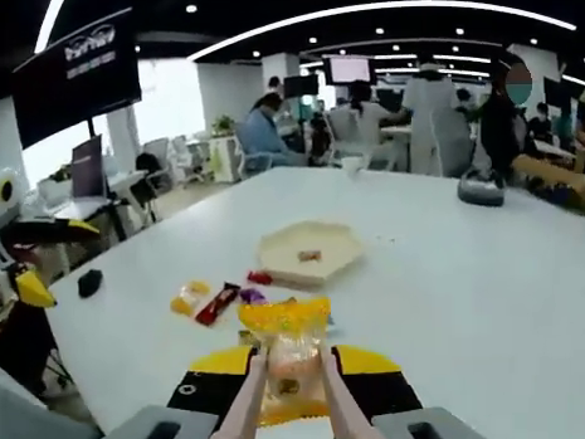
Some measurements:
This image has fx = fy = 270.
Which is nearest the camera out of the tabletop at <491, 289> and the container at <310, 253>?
tabletop

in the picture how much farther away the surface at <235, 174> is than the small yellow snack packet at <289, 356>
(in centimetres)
396.4

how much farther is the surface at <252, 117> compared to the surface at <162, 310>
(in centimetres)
204.0

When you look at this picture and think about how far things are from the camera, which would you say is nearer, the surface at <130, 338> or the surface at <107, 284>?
surface at <130, 338>

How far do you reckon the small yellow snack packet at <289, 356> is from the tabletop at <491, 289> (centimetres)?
42.6

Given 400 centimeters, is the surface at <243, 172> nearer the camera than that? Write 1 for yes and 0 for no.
1

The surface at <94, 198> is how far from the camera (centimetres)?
79.3

